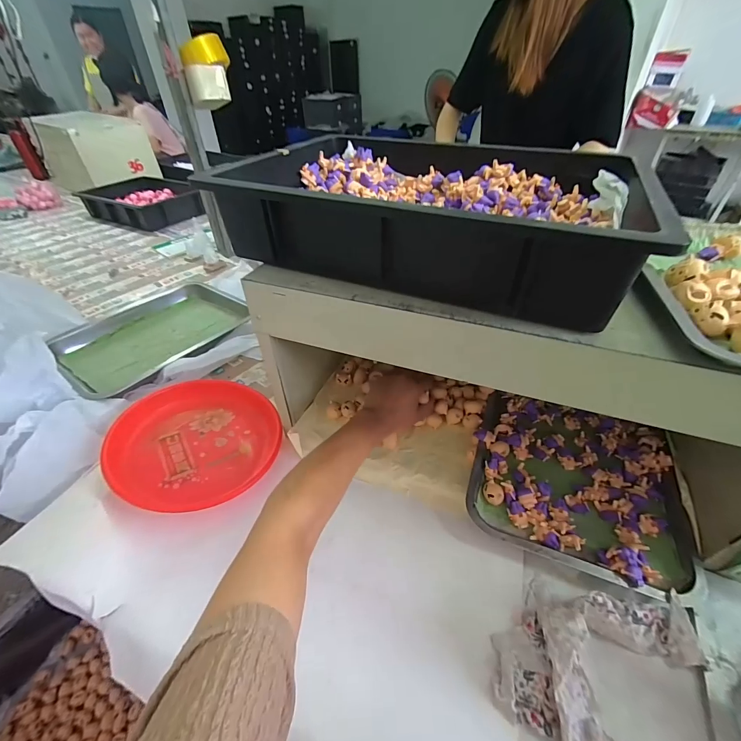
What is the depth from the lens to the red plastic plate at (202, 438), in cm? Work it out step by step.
Opposite edges: (101, 447), (281, 445)
Real size across the view ≈ 27.8 cm
Size in the image = √((281 - 101)² + (447 - 445)²) = 180 px
Focal length ≈ 350 px
Depth = focal length · real size / size in the image = 350 · 27.8 / 180 = 54.1 cm
